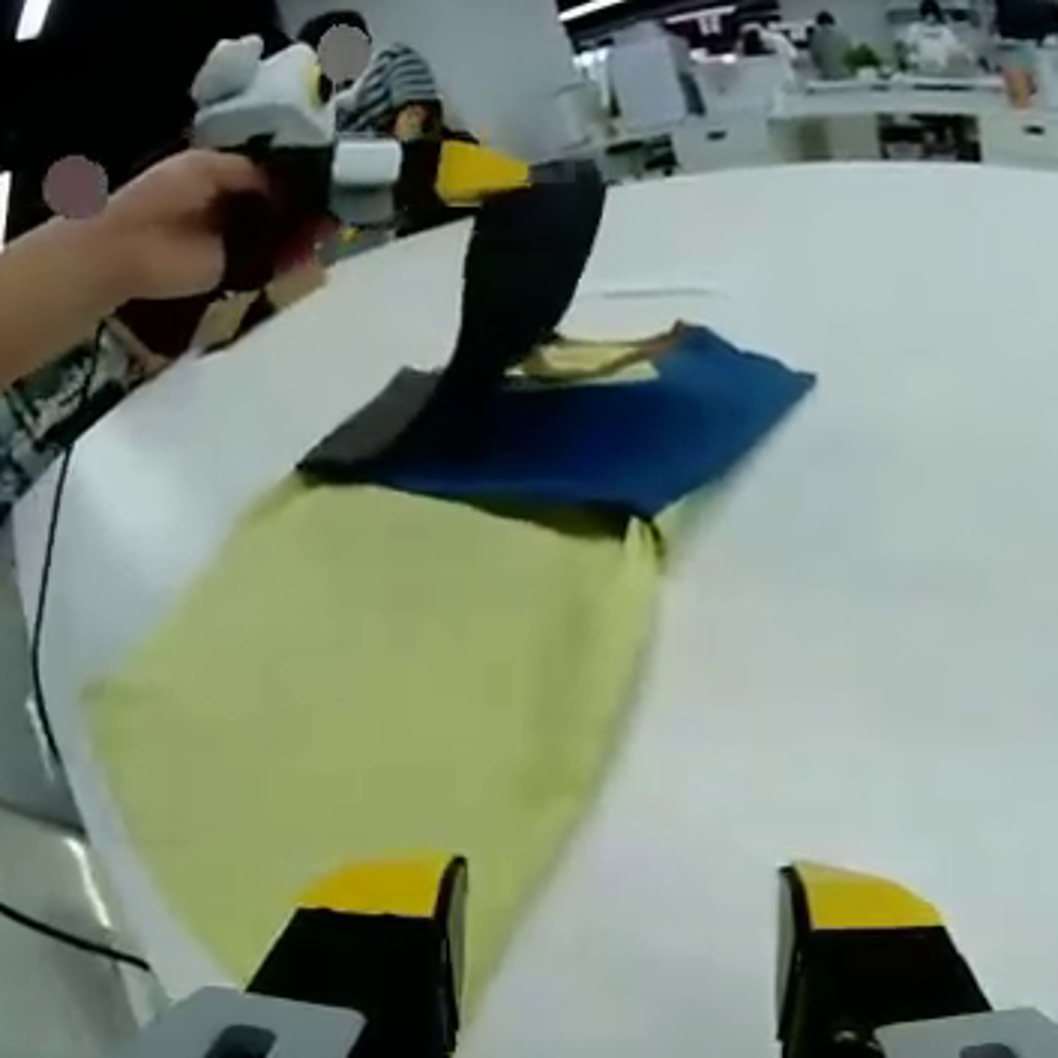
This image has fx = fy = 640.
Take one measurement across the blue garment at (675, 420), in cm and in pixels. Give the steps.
True span ≈ 21.6 cm
Opposite edges: (433, 495), (811, 378)
Span in pixels = sqrt((811 - 433)^2 + (495 - 378)^2) = 396 px
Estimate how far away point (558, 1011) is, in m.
0.139
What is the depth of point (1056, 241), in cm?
39.5
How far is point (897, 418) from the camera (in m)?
0.266
